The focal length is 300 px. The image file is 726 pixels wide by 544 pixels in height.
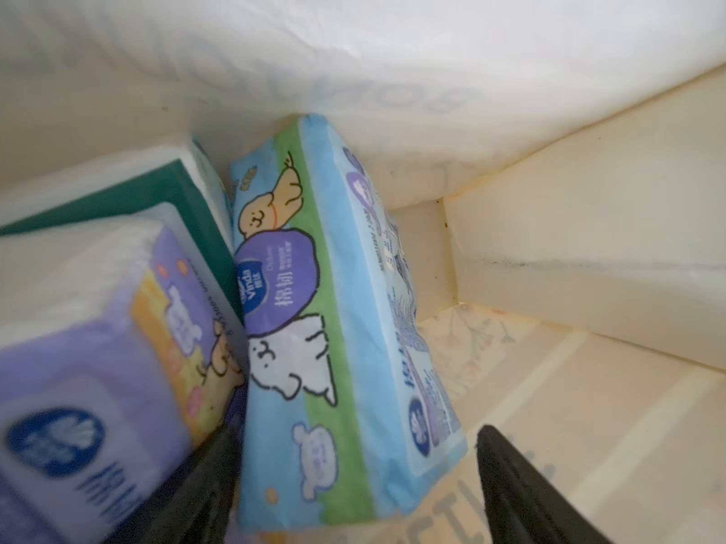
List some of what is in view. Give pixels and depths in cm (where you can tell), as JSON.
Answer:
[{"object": "purple pack", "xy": [66, 377]}, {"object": "green-white pack", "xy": [138, 197], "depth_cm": 9.4}, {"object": "blue-green tissue pack", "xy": [335, 330], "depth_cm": 9.6}]

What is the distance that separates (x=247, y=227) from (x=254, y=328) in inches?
1.50

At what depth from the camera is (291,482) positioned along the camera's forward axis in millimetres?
86

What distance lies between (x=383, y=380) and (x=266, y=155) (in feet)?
0.310

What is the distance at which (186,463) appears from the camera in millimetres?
77

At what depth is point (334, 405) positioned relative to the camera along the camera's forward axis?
0.089m

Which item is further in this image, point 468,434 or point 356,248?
point 468,434

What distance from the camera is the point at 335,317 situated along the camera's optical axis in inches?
3.81

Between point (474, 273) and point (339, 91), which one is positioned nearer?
point (339, 91)

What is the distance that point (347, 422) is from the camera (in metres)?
0.087

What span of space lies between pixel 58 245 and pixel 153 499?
6.4cm

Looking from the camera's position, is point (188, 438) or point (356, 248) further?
point (356, 248)

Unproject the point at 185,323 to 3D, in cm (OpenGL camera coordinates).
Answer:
(-5.0, -1.4, -8.6)

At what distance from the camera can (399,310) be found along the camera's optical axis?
0.110 meters

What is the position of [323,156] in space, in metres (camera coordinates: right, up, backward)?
(-0.015, 0.040, -0.113)

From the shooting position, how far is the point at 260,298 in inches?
4.16

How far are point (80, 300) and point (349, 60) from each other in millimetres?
86

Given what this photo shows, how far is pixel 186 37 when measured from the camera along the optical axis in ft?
0.240
